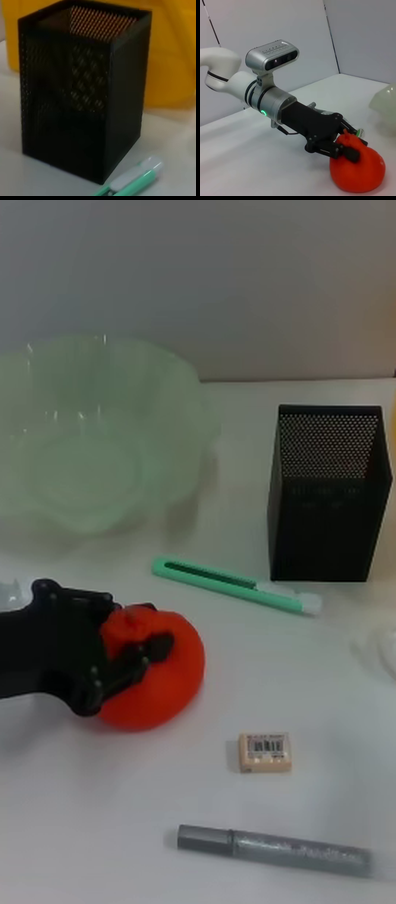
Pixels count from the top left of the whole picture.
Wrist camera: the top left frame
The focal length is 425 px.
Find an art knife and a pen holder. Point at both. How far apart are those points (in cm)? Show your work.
Art knife: at (115, 195), depth ~ 28.2 cm
Pen holder: at (84, 97), depth ~ 28.5 cm
Difference in the image plane ~ 6.7 cm
Depth difference = 28.5 - 28.2 = 0.3 cm
Straight-line distance = sqrt(difference in the image plane**2 + depth difference**2) = sqrt(6.7**2 + 0.3**2) = 6.7 cm
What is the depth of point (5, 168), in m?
0.319
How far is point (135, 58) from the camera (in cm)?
30.1
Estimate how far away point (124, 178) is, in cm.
29.5
